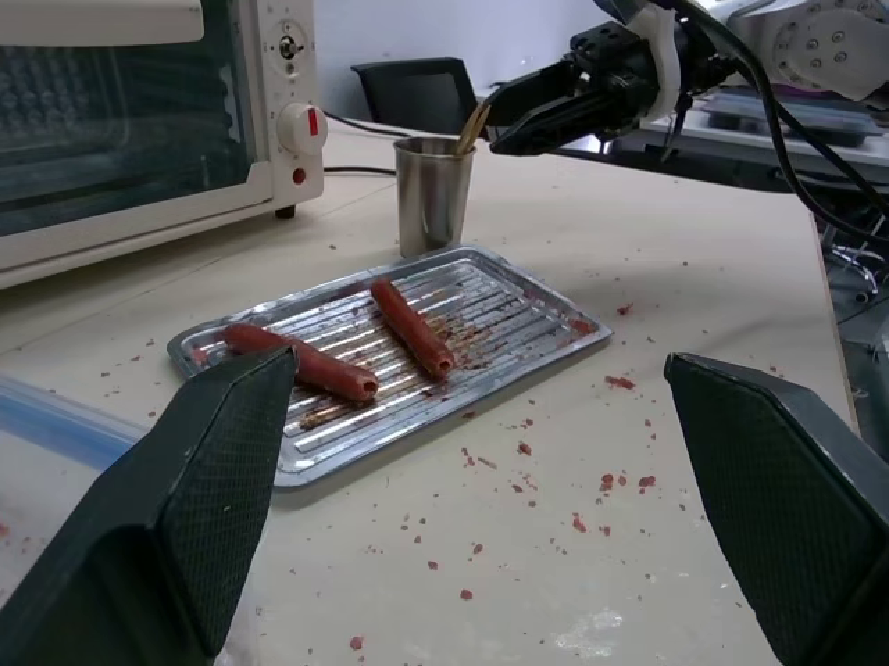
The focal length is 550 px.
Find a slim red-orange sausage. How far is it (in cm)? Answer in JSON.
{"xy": [322, 371], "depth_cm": 26.5}
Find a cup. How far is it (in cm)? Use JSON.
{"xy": [434, 174], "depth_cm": 38.2}
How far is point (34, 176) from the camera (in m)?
0.307
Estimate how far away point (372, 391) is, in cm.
25.9
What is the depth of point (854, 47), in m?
0.305
